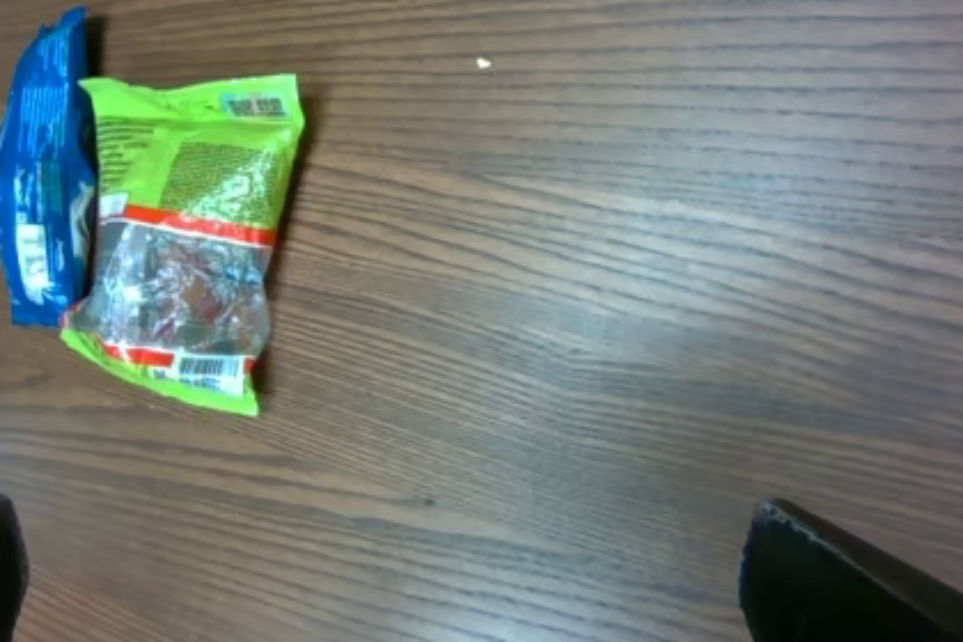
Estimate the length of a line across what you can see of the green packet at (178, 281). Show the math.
Real span ≈ 16.8 cm
Endpoints: (170, 394), (193, 86)
Span in the image = √((193 - 170)² + (394 - 86)²) = 309 px
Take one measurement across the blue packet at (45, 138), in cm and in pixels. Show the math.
Real span ≈ 17.8 cm
Endpoints: (45, 26), (45, 324)
Span in the image = 324 - 26 = 298 px
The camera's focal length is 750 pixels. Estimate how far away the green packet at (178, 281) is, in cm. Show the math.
Distance from the camera = focal length · real span / span in the image = 750 · 16.8 / 309 = 40.8 cm
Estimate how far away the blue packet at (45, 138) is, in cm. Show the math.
Distance from the camera = focal length · real span / span in the image = 750 · 17.8 / 298 = 44.8 cm
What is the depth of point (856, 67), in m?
0.301
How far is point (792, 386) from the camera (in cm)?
30.6
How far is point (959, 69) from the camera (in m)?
0.288
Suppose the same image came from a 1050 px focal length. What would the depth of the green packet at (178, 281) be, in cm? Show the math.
Distance from the camera = focal length · real span / span in the image = 1050 · 16.8 / 309 = 57.1 cm
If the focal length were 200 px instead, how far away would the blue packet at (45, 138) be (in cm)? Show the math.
Distance from the camera = focal length · real span / span in the image = 200 · 17.8 / 298 = 11.9 cm
